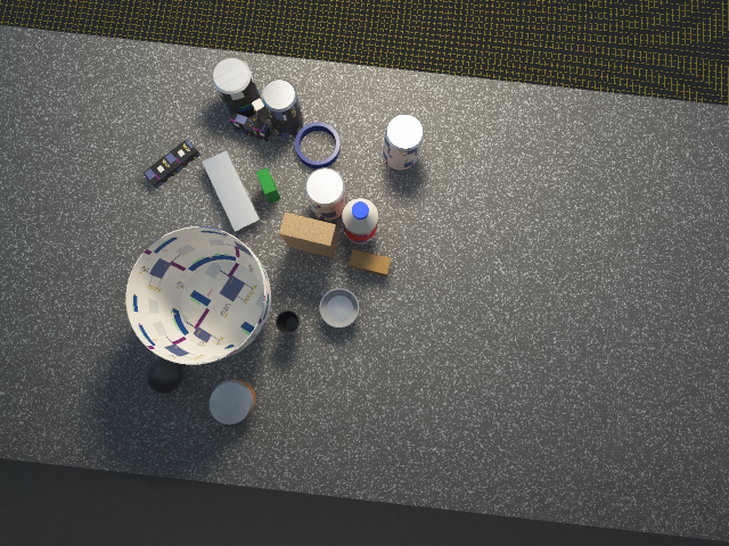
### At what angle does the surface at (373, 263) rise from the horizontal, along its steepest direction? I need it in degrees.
1 degree

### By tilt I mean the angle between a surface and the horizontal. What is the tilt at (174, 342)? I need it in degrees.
78 degrees

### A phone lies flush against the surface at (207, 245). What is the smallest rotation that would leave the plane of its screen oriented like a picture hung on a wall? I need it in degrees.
12 degrees

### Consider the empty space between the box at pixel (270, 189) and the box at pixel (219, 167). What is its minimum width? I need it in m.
0.032 m

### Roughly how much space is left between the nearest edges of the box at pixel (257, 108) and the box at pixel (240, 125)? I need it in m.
0.015 m

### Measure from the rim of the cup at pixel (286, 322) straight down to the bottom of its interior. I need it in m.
0.059 m

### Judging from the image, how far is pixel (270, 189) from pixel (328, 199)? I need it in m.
0.129 m

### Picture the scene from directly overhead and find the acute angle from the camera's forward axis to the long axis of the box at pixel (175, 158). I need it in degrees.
45 degrees

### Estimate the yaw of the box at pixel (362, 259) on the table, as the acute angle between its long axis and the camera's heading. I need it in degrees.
81 degrees

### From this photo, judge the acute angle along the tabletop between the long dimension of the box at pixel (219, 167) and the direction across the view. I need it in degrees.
63 degrees

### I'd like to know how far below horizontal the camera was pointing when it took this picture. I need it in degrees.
82 degrees

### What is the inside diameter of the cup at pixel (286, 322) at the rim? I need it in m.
0.040 m

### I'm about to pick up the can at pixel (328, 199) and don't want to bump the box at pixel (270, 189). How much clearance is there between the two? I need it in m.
0.060 m

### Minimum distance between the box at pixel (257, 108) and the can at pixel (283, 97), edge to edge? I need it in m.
0.008 m

